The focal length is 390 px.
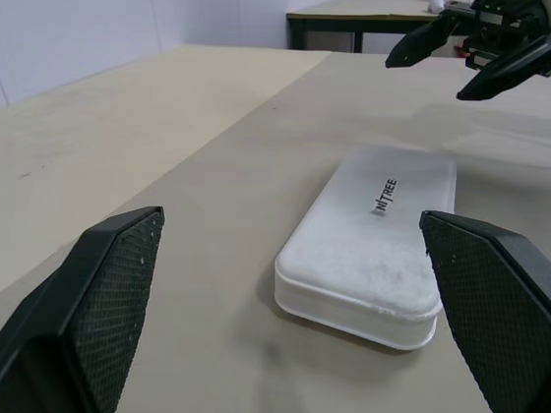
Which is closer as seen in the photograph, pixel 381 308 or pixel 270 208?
pixel 381 308

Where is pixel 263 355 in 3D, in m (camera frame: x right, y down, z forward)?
(-0.006, 0.071, 0.186)

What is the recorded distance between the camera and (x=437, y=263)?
9.6 centimetres

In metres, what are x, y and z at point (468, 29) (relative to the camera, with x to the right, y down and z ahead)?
(0.151, -0.139, 0.301)

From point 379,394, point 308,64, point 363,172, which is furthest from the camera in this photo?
point 308,64

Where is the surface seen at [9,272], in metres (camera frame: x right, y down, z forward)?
(-0.170, 0.042, 0.242)

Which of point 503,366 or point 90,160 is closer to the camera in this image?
point 503,366

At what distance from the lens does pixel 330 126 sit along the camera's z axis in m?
0.436

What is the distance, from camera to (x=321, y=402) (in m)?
0.167

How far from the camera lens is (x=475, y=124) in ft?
1.435

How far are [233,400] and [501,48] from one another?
0.968 feet

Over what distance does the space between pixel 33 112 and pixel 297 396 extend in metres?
0.505

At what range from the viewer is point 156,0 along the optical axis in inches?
30.72

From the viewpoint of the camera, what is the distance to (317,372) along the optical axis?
179mm

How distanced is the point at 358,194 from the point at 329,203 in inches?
0.90

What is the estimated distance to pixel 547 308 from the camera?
62mm

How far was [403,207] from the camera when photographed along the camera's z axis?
0.250m

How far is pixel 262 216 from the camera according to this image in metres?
0.281

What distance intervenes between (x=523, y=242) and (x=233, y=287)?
16.9 cm

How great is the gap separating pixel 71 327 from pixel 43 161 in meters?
0.391

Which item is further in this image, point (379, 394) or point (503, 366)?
point (379, 394)

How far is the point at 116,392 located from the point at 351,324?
0.139m

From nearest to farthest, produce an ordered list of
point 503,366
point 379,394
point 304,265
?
point 503,366
point 379,394
point 304,265
